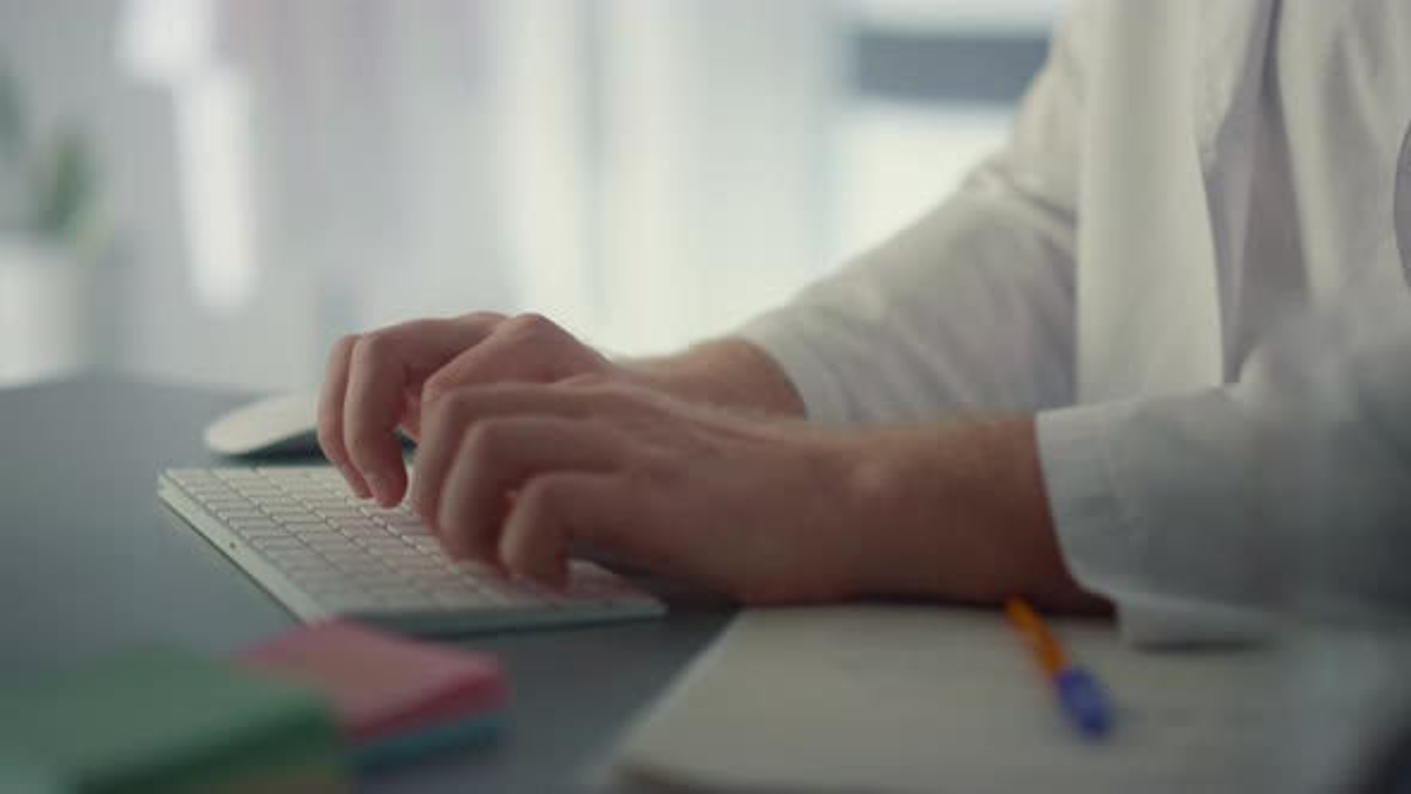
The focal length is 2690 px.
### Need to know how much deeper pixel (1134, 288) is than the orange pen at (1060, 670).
~511 mm

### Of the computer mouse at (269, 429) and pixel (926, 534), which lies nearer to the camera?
pixel (926, 534)

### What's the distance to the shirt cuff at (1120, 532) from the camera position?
~1051 mm

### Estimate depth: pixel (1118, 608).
~1025 mm

